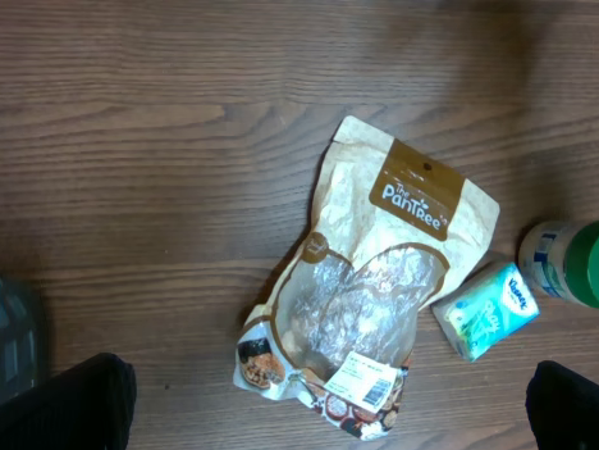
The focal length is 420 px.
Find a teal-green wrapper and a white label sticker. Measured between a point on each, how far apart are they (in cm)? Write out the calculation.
Teal-green wrapper: at (489, 307), depth: about 33.2 cm
White label sticker: at (361, 382), depth: about 30.6 cm
Difference in the image plane: about 11.6 cm
Depth difference = 33.2 - 30.6 = 2.6 cm
Distance = sqrt(difference in the image plane^2 + depth difference^2) = sqrt(11.6^2 + 2.6^2) = 11.9 cm
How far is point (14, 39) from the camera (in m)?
0.30
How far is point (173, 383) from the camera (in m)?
0.33
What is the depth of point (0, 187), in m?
0.30
